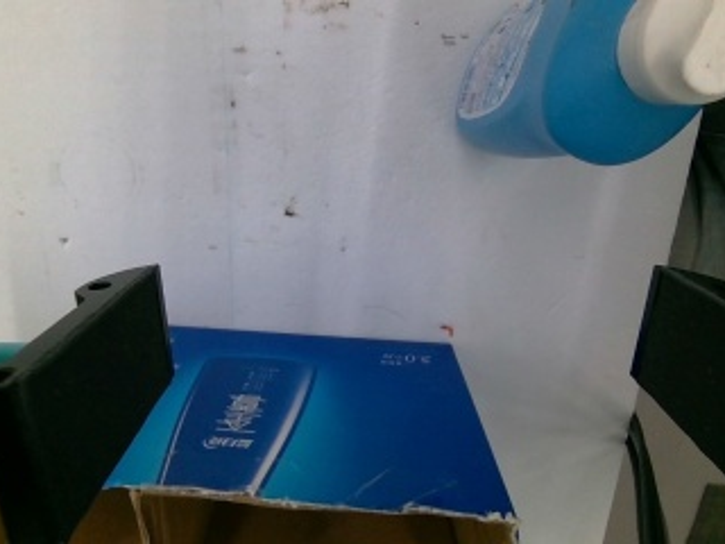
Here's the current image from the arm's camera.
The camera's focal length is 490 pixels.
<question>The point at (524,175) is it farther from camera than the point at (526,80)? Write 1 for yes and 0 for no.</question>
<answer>1</answer>
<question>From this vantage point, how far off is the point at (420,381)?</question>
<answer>29.2cm</answer>
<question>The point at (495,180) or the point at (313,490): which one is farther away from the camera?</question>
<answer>The point at (495,180)</answer>
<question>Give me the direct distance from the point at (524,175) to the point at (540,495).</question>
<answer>25.0cm</answer>
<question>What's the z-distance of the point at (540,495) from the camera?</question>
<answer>38.6cm</answer>
